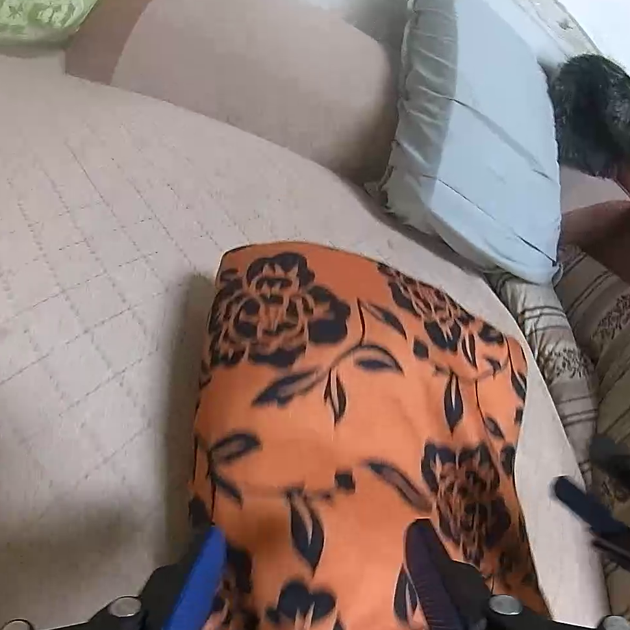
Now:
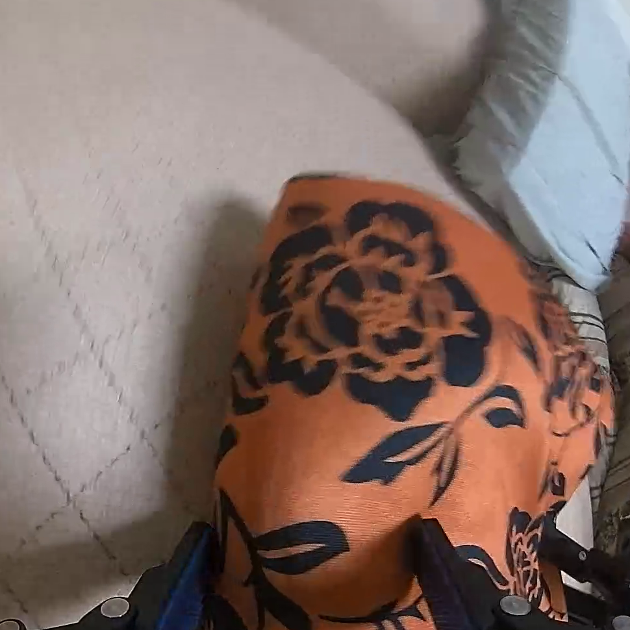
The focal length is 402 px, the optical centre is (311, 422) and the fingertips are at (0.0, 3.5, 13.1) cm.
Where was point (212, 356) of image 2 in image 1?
[190, 369]
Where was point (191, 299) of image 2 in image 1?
[172, 342]
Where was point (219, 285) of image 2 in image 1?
[191, 327]
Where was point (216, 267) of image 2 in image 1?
[187, 320]
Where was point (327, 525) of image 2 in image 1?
[245, 433]
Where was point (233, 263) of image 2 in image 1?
[199, 312]
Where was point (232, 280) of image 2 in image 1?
[199, 323]
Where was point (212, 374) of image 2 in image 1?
[190, 378]
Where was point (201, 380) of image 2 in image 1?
[185, 384]
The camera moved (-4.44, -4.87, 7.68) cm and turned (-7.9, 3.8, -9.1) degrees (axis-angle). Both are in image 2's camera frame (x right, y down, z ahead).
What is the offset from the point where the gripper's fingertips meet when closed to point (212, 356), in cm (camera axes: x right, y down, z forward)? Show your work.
Same point in image 1: (190, 369)
Lens distortion: small
Corrected for the turn = (190, 369) rotated by (7.9, -3.8, 9.1) degrees = (171, 288)
Disparity in y = 288 - 356 = -68 px
Pixels from centre = 288 - 422 = -134 px
Depth = (focal length × move down - pixels from centre × move ahead) / disparity = (402 × (-4.87) - (-134) × 7.68) / (-68) = (-1957.74 - (-1029.12)) / (-68) = -928.62 / (-68) = 13.7 cm
Right of the camera = (x - centre x) × depth / focal length = (212 - 311) × 13.7 / 402 = -3.4 cm
Down from the camera = (y - centre y) × depth / focal length = (356 - 422) × 13.7 / 402 = -2.2 cm
From the fingertips = (right, down, depth) - fingertips = (-3.4, -2.2, 13.7) - (0.0, 3.5, 13.1) = (-3.4, -5.7, 0.6) cm
Between the fingers? no
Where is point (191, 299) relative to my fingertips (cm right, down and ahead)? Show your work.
Same point in image 1: (172, 342)
Lens distortion: too large to triangulate
Depth ≈ 14.2 cm
Right of the camera ≈ -4.5 cm
Down from the camera ≈ -4.6 cm
From the fingertips = (right, down, depth) - fingertips = (-4.5, -4.6, 14.2) - (0.0, 3.5, 13.1) = (-4.5, -8.1, 1.1) cm
Between the fingers? no
